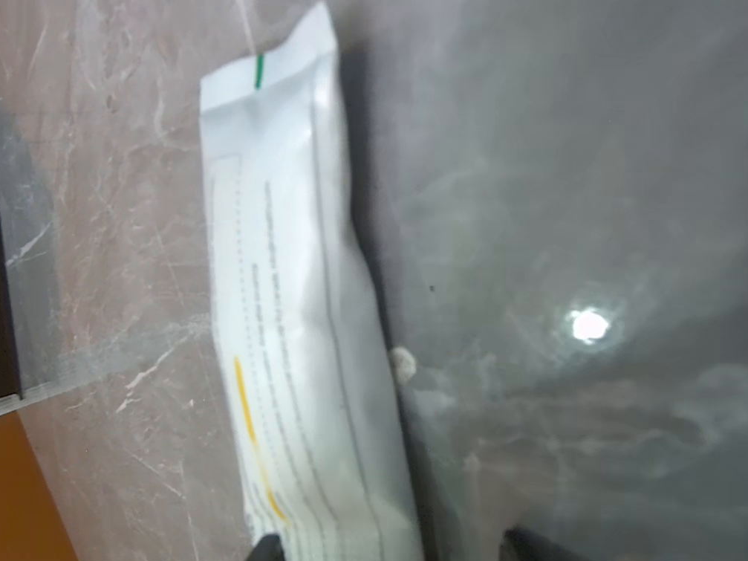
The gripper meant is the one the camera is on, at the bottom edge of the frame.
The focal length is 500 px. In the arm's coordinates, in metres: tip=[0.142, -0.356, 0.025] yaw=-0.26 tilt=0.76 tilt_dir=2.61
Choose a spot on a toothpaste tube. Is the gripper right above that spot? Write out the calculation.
Toothpaste tube: at (301, 319)
Going straight down, the gripper lands at: (407, 549)
Offset right in the picture ~ -0.020 m
Offset up in the picture ~ 0.042 m
Picture right, in the arm's axes = (cos(yaw), sin(yaw)) = (cos(-0.26), sin(-0.26)) = (0.966, -0.257)
Picture up, in the arm's axes = (-sin(yaw), cos(yaw)) = (0.257, 0.966)
Move = offset right * picture right + offset up * picture up = -0.020 * (0.966, -0.257) + 0.042 * (0.257, 0.966) = (-0.009, 0.046) m
Goal = tip + move = (0.142, -0.356) + (-0.009, 0.046) = (0.133, -0.310) m
Length of the move = sqrt((-0.009)**2 + 0.046**2) = 0.047 m
Lined up (within 0.02 m)? 0.047 >= 0.02, so no
